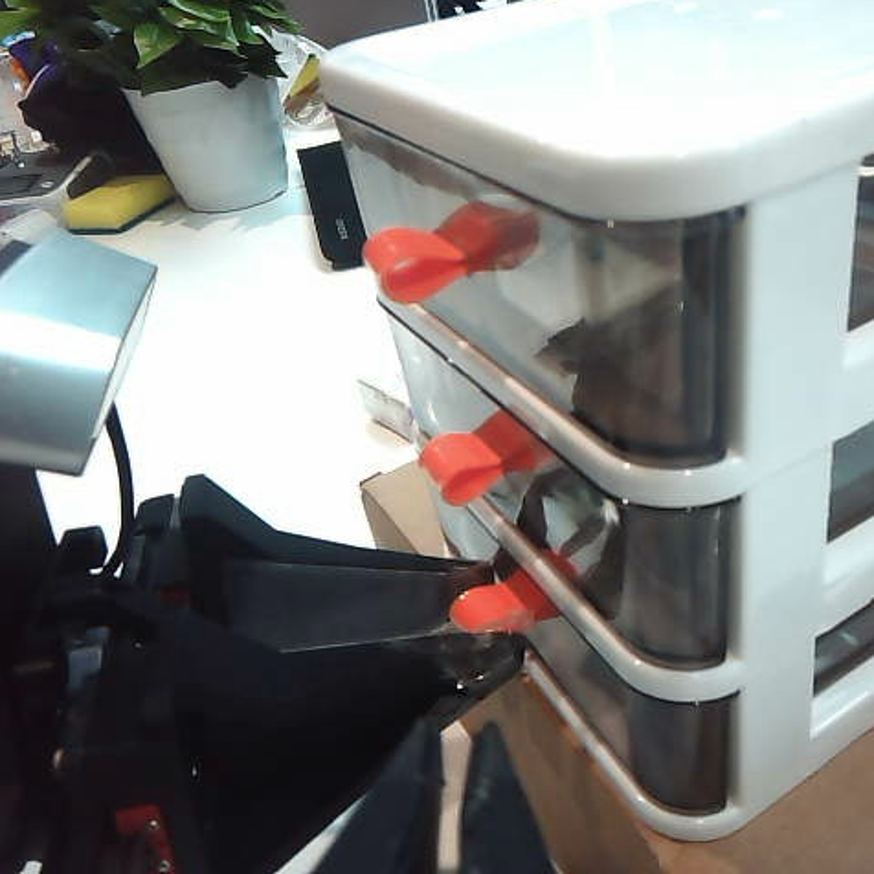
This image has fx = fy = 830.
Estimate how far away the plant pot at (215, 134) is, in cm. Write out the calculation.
Real size ≈ 13.3 cm
Opposite edges: (156, 152), (282, 138)
Size in the image = sqrt((282 - 156)^2 + (152 - 138)^2) = 127 px
Distance = focal length * real size / size in the image = 830 * 13.3 / 127 = 86.9 cm
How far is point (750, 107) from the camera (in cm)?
11.1
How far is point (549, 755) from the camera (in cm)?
23.5
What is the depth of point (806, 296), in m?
0.124
